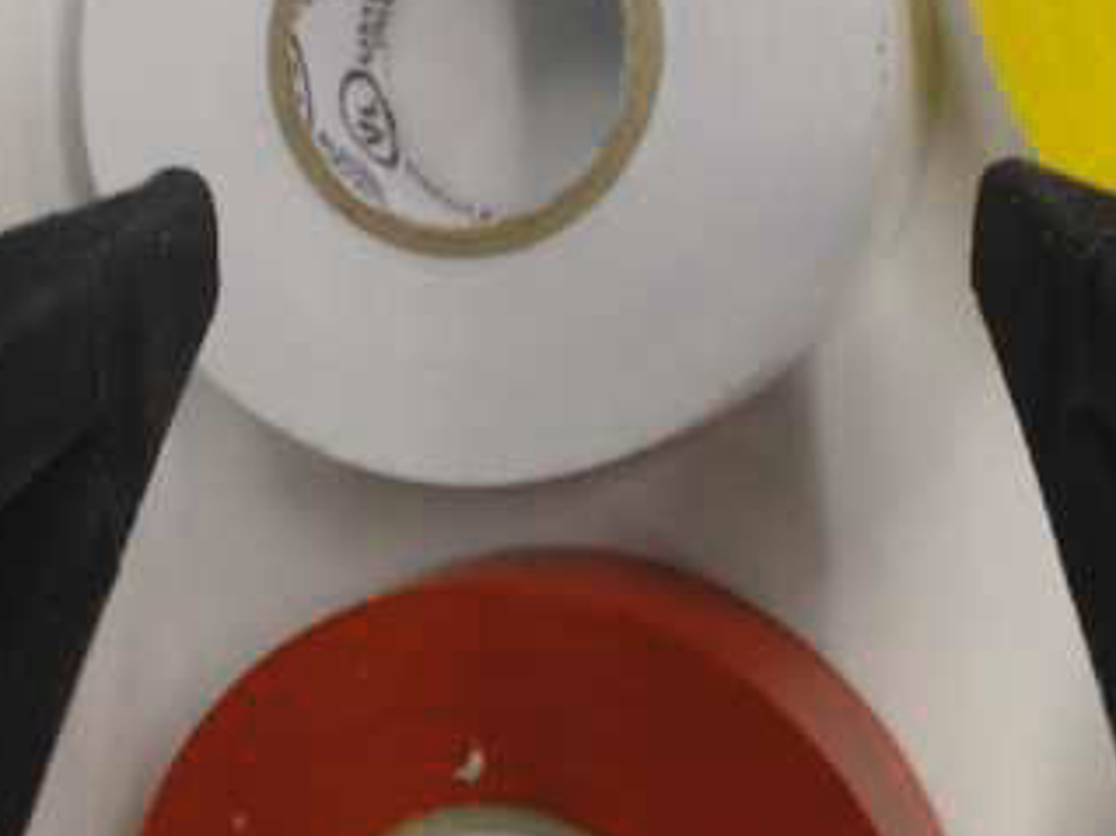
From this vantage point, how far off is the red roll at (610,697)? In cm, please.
Relative to the camera, the red roll at (610,697) sits at a depth of 19 cm.
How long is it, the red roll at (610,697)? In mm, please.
The longest visible dimension of the red roll at (610,697) is 59 mm.
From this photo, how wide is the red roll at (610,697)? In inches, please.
The span of the red roll at (610,697) from edge to edge is 1 in.
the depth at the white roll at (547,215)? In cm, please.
The camera sees the white roll at (547,215) at a depth of 19 cm.
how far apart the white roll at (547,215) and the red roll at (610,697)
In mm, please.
The white roll at (547,215) and the red roll at (610,697) sit about 41 mm from each other.
